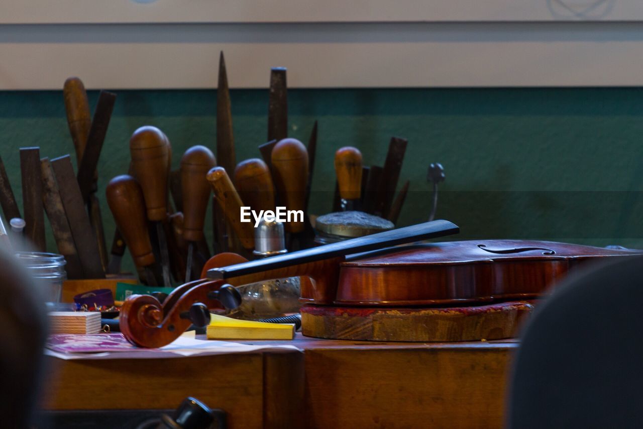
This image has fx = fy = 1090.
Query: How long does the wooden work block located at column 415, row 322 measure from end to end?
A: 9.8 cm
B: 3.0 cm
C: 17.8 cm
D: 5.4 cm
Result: C
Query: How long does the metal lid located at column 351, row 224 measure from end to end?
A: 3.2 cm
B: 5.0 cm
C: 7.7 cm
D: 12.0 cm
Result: C
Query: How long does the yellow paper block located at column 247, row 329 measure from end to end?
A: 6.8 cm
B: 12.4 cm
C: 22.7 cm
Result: A
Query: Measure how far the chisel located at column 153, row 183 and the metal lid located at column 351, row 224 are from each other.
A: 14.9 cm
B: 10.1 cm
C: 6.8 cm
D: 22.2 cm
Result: D
